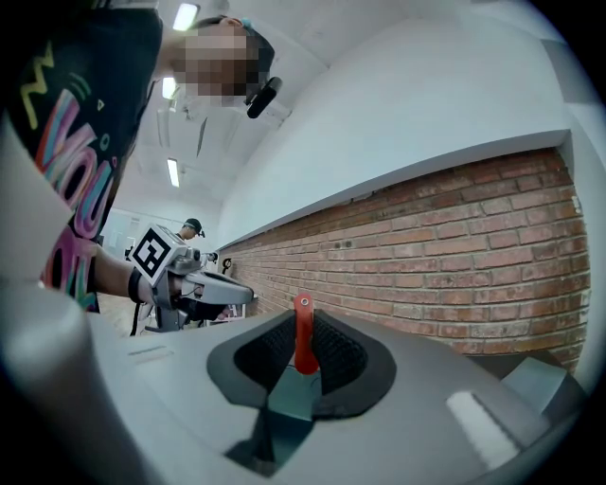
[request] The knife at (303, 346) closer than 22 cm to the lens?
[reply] Yes.
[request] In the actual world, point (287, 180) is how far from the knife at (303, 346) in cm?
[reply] 109.6 cm.
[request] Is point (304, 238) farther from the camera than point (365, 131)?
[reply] Yes.
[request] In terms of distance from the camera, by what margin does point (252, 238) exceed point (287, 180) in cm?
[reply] 75.0 cm.
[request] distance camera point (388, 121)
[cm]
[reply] 45.0 cm.
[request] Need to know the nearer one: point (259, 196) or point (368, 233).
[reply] Point (368, 233).
